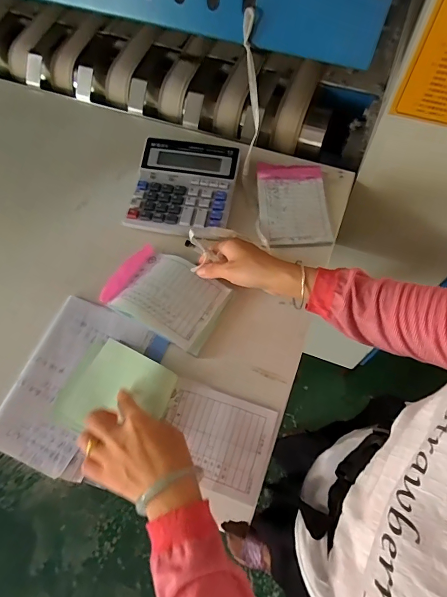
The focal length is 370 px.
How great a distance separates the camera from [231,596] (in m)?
0.297

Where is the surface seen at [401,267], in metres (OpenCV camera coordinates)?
(0.357, -0.062, 0.754)

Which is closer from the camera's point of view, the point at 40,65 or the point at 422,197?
the point at 422,197

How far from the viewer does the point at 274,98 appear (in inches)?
26.76

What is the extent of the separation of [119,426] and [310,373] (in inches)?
41.95

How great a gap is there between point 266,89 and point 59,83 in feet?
1.321

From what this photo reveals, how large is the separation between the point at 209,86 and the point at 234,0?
0.174 m

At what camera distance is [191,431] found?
17.43 inches

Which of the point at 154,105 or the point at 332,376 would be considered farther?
the point at 332,376

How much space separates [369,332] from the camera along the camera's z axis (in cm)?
41.7

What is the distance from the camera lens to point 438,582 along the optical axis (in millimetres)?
179

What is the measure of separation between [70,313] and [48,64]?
0.557 metres

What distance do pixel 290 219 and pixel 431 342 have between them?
27.2 cm

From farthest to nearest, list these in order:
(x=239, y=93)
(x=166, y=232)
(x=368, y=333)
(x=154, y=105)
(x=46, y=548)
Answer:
(x=46, y=548), (x=154, y=105), (x=239, y=93), (x=166, y=232), (x=368, y=333)

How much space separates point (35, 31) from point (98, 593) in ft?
4.733

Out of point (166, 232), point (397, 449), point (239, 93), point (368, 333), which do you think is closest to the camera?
point (397, 449)

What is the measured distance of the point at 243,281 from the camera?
17.52 inches

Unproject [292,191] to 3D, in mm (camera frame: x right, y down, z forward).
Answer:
(109, -169, 591)

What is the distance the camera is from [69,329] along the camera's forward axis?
50.7 centimetres

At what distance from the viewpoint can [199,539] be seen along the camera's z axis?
0.308 metres

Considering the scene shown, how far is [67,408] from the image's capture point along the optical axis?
1.526 feet

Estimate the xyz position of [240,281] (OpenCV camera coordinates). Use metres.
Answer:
(0.021, -0.020, 0.447)

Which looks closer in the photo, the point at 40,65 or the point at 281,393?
the point at 281,393
